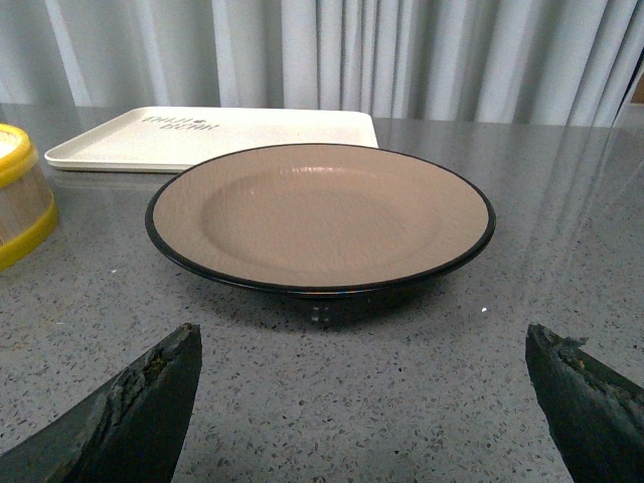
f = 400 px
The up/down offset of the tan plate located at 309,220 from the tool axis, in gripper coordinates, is 6 cm down.
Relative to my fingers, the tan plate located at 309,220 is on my left.
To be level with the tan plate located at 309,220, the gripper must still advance 19 cm.
